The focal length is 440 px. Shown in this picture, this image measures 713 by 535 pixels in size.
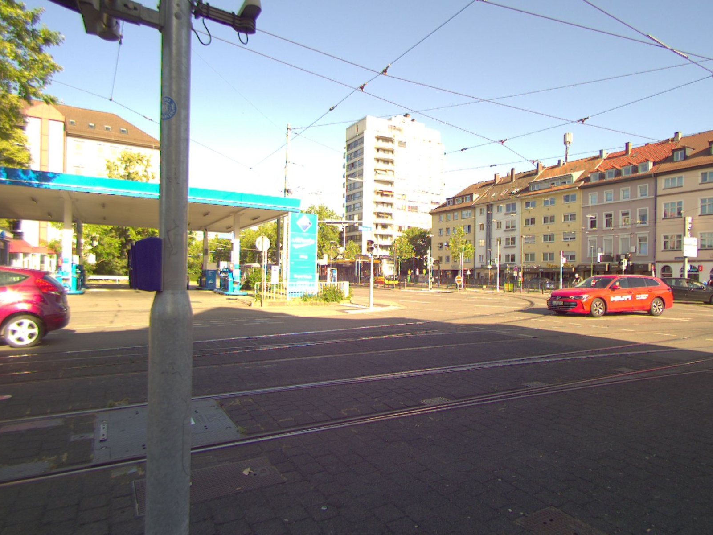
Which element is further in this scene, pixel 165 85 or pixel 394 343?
pixel 394 343

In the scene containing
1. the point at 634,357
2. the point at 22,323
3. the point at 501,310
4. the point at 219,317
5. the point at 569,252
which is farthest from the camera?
the point at 569,252

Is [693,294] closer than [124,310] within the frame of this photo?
No

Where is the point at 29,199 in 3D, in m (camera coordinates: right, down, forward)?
(-17.45, -3.46, 23.67)

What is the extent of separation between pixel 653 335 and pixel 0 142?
5476 cm

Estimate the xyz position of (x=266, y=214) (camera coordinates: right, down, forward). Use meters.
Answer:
(-5.73, -3.20, 27.92)

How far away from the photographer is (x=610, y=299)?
15.4m

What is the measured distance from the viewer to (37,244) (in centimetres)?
4572

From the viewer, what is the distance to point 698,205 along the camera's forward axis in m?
50.6

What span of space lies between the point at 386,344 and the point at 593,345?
403 centimetres

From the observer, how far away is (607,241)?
59.6 metres

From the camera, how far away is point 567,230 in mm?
64813

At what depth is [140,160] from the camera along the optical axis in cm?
5191

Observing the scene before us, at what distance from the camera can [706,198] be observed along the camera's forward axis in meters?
49.6

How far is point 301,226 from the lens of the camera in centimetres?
1993

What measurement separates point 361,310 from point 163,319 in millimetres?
6652

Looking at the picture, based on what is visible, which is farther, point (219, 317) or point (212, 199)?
point (212, 199)

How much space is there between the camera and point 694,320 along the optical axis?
43.4 ft

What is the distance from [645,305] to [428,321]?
941cm

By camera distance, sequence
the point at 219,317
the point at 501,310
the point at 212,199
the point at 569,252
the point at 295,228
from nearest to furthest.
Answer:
the point at 219,317
the point at 501,310
the point at 295,228
the point at 212,199
the point at 569,252

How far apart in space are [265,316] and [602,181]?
60361 mm

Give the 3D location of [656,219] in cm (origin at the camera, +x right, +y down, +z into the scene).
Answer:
(3724, -570, 5406)

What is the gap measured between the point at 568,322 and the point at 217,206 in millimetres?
19257
